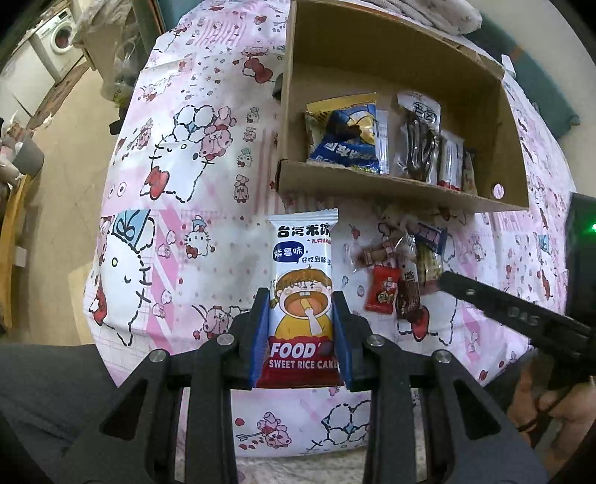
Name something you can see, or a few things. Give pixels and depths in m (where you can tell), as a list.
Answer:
- dark packet (417,145): 0.233 m
- brown stick packet (408,302): 0.199 m
- washing machine (62,35)
- blue bag (346,141): 0.188 m
- pink cartoon sheet (178,185): 0.201 m
- red packet (381,293): 0.206 m

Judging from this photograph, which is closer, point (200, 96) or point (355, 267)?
point (355, 267)

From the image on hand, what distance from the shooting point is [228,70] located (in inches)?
10.09

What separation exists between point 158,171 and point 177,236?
3.24 inches

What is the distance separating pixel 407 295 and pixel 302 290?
14.0 cm

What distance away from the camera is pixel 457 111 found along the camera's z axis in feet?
0.82

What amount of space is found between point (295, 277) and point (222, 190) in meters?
0.13

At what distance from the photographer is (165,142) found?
0.22 m

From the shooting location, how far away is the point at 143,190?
0.20 m

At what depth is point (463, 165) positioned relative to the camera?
0.24 m

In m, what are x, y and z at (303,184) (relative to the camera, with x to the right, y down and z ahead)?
(0.003, -0.044, 0.182)

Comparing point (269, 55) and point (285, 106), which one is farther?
point (269, 55)

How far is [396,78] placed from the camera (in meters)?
0.23

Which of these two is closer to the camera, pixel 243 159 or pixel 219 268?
pixel 219 268

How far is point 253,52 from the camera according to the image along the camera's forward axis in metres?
0.27

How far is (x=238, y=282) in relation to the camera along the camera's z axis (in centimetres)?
19.2

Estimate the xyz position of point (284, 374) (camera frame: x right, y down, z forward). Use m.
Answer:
(-0.007, 0.062, 0.092)

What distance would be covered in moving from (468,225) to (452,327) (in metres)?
0.14
